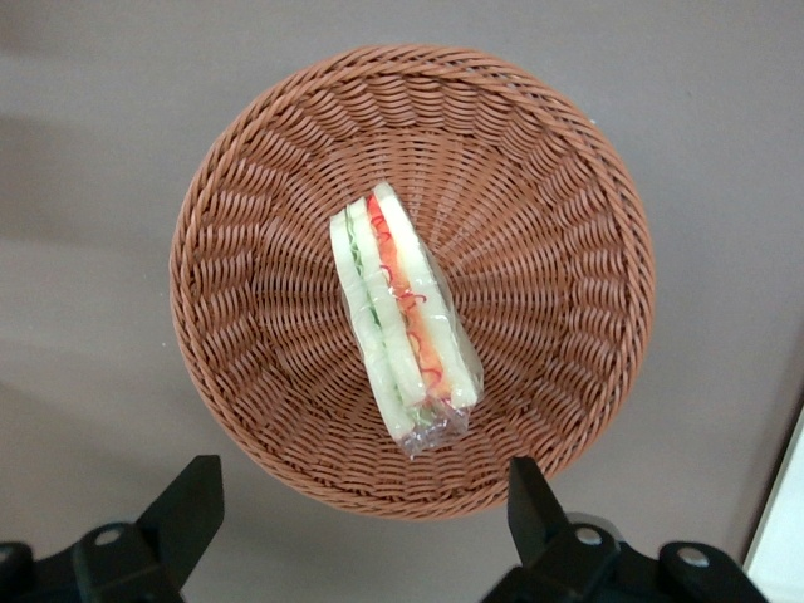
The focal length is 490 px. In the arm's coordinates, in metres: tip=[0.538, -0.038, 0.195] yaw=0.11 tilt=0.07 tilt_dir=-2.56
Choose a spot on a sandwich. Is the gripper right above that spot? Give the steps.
Sandwich: at (403, 320)
Going straight down, the gripper lands at: (388, 386)
Gap right in the image ≈ 0.006 m
Gap up in the image ≈ 0.028 m
Image right, in the arm's axes = (cos(yaw), sin(yaw)) = (cos(0.11), sin(0.11)) = (0.994, 0.110)
Image up, in the arm's axes = (-sin(yaw), cos(yaw)) = (-0.110, 0.994)
Move = gap right × image right + gap up × image up = 0.006 × (0.994, 0.110) + 0.028 × (-0.110, 0.994) = (0.003, 0.028) m
Goal = tip + move = (0.538, -0.038) + (0.003, 0.028) = (0.541, -0.010) m
Length of the move = √(0.003² + 0.028²) = 0.028 m
Lined up (within 0.02 m)? 0.028 ≥ 0.02, so no
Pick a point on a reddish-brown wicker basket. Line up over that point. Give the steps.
Reddish-brown wicker basket: at (253, 253)
Going straight down, the gripper lands at: (388, 386)
Gap right in the image ≈ -0.103 m
Gap up in the image ≈ 0.056 m
Image right, in the arm's axes = (cos(yaw), sin(yaw)) = (cos(0.11), sin(0.11)) = (0.994, 0.110)
Image up, in the arm's axes = (-sin(yaw), cos(yaw)) = (-0.110, 0.994)
Move = gap right × image right + gap up × image up = -0.103 × (0.994, 0.110) + 0.056 × (-0.110, 0.994) = (-0.109, 0.044) m
Goal = tip + move = (0.538, -0.038) + (-0.109, 0.044) = (0.429, 0.006) m
Length of the move = √((-0.109)² + 0.044²) = 0.118 m
Already lined up (within 0.02 m)? 0.118 ≥ 0.02, so no
